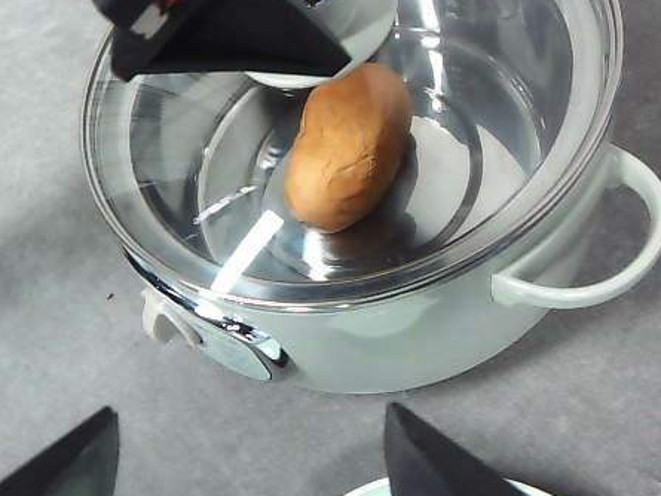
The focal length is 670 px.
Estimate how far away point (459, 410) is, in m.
0.36
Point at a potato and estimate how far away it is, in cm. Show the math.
Pixel: (349, 146)
Edge pixels: (323, 231), (375, 64)
Size in pixels = sqrt((375 - 323)^2 + (231 - 64)^2) = 175 px
Actual size ≈ 8.9 cm
Depth = focal length * actual size / size in pixels = 670 * 8.9 / 175 = 34.1 cm
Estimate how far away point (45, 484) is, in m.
0.09
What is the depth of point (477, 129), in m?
0.37
